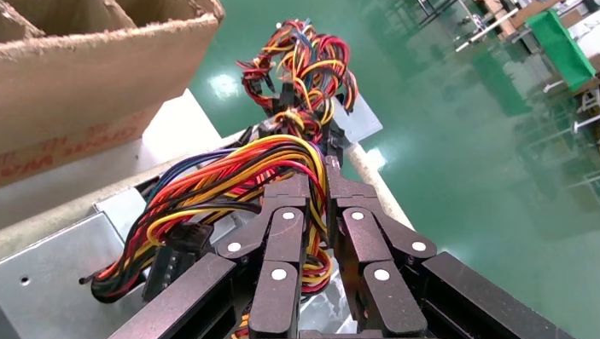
- distance camera to the surface at (136, 111): 433 mm
- range to the surface at (132, 84): 374 mm
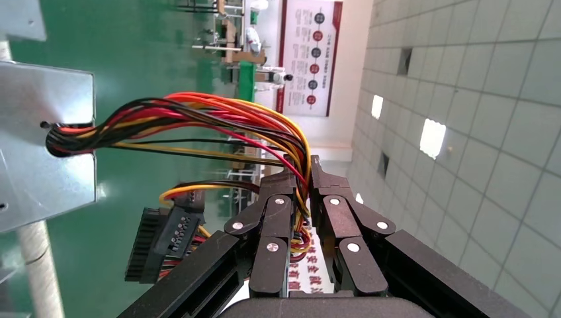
- distance camera to the surface at (40, 277): 348 mm
